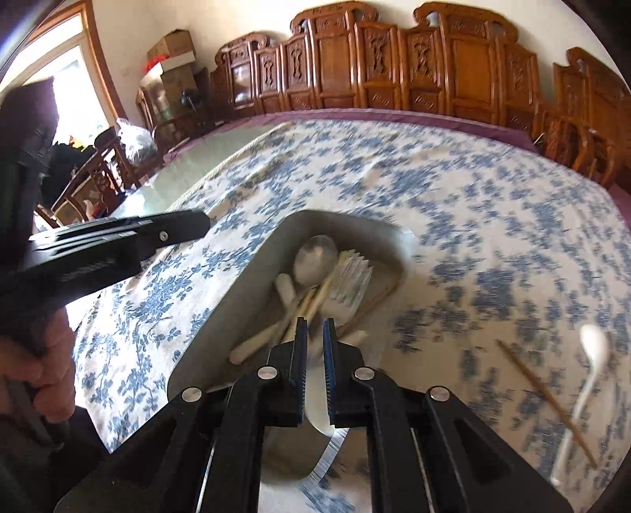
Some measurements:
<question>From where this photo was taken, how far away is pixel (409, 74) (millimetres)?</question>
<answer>It's about 815 mm away.</answer>
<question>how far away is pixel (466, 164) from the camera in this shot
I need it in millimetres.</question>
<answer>It's about 338 mm away.</answer>
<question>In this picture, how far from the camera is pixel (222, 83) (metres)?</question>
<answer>1.332 m, roughly.</answer>
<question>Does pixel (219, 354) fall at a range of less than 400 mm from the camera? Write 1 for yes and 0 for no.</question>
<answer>1</answer>
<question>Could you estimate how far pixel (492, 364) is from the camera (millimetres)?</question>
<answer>146 mm.</answer>
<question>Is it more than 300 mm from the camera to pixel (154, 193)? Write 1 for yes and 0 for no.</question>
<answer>1</answer>
